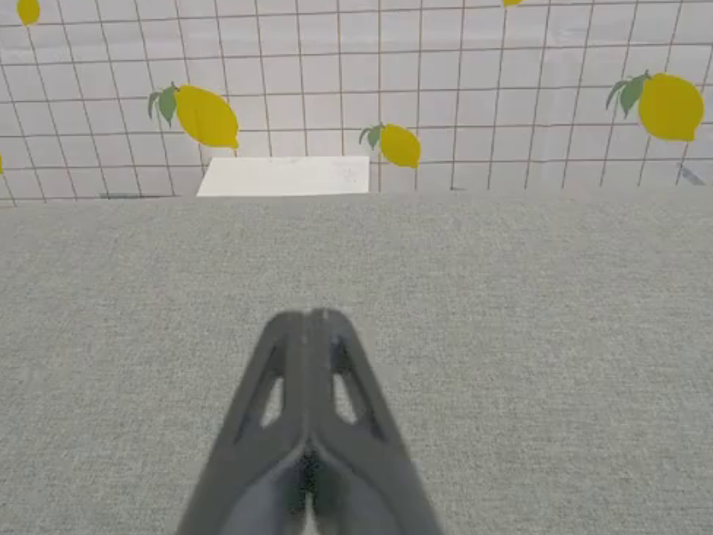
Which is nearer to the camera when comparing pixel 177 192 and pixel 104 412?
pixel 104 412

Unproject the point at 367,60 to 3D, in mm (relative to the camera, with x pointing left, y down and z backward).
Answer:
(-11, -263, -922)

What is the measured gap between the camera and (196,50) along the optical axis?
911 millimetres

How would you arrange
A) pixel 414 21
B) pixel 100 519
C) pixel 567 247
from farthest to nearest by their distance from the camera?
pixel 414 21 > pixel 567 247 > pixel 100 519

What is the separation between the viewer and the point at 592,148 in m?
0.989

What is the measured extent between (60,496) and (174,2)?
2.439ft

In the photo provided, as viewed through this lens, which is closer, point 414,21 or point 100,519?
point 100,519

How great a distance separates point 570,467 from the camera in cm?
28.5

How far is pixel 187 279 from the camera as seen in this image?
15.57 inches

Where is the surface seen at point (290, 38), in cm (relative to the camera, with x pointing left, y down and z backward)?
(8.6, -28.9, -90.5)

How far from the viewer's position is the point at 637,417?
0.304 metres

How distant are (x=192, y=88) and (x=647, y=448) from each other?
79.4 centimetres

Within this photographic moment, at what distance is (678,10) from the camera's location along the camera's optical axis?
0.884m

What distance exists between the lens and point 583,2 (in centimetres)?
88.0

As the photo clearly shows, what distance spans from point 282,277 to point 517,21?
24.75 inches

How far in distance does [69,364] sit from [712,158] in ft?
2.988

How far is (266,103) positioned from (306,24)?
117 mm

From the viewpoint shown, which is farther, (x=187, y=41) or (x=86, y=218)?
(x=187, y=41)

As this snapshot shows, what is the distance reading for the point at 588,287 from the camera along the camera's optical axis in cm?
37.8

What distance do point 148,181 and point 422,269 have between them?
71.2 cm

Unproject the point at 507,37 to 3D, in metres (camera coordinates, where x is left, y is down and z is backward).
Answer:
(-0.181, -0.281, -0.905)

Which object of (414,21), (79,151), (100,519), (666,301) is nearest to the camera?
(100,519)

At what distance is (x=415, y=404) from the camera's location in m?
0.313
